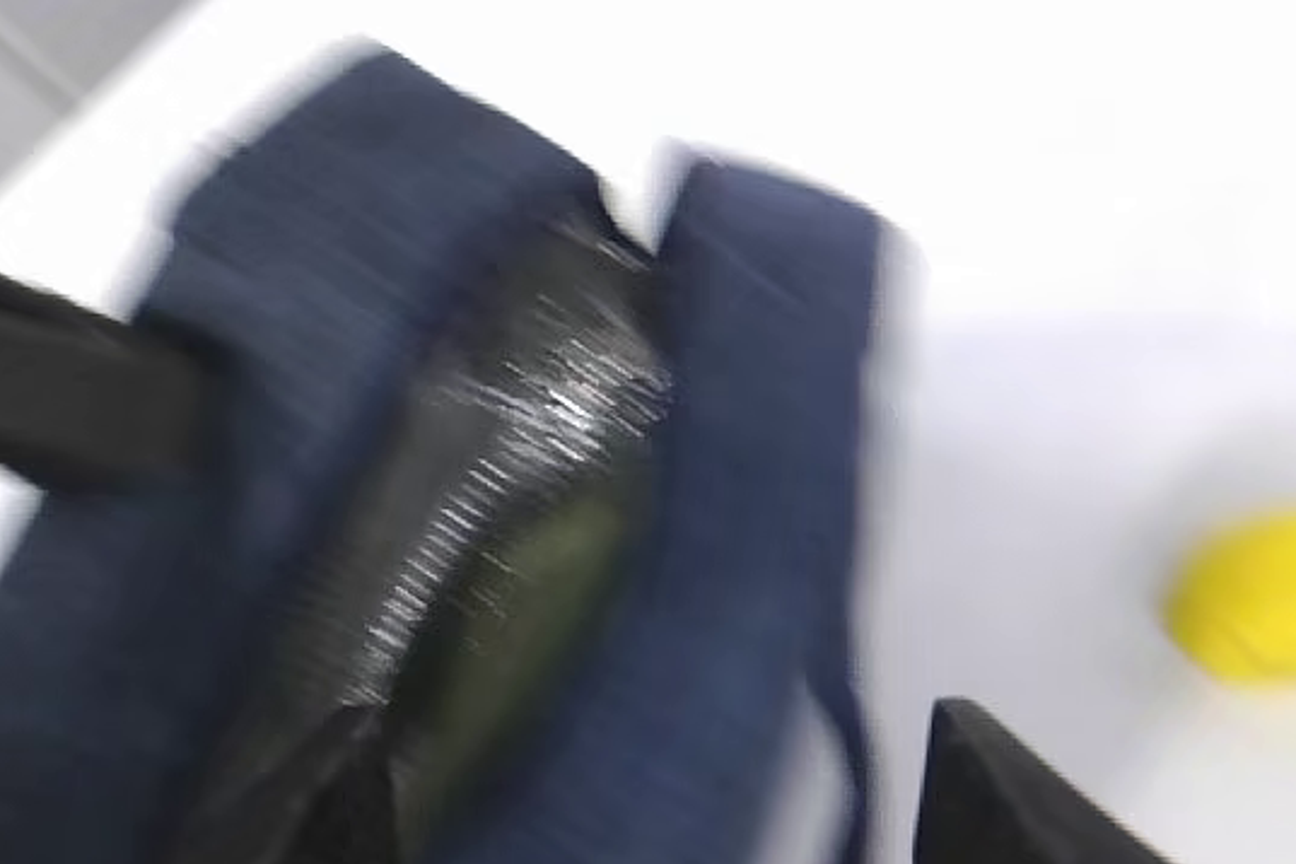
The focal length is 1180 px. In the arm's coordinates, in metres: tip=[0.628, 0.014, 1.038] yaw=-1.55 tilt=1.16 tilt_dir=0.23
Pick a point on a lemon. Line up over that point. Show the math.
Lemon: at (1292, 592)
Where the gripper would land: below the picture
Offset right in the picture ≈ 0.106 m
Offset up in the picture ≈ 0.152 m
Picture right, in the arm's axes = (cos(yaw), sin(yaw)) = (cos(-1.55), sin(-1.55)) = (0.021, -1.000)
Picture up, in the arm's axes = (-sin(yaw), cos(yaw)) = (1.000, 0.021)
Move = offset right · picture right + offset up · picture up = 0.106 · (0.021, -1.000) + 0.152 · (1.000, 0.021) = (0.154, -0.103) m
Goal = tip + move = (0.628, 0.014) + (0.154, -0.103) = (0.782, -0.089) m
Distance to move = √(0.154² + (-0.103)²) = 0.185 m
Lined up to begin with (within 0.02 m)? 0.185 ≥ 0.02, so no
